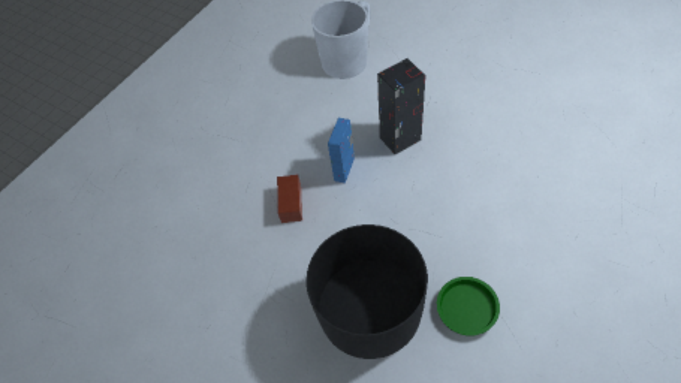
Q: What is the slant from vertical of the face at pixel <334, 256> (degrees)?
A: around 1 deg
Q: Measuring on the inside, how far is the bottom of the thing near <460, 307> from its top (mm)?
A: around 8 millimeters
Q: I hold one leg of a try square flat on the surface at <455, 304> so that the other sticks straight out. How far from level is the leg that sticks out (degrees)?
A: around 90 deg
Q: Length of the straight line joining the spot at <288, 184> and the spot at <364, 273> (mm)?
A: around 139 millimeters
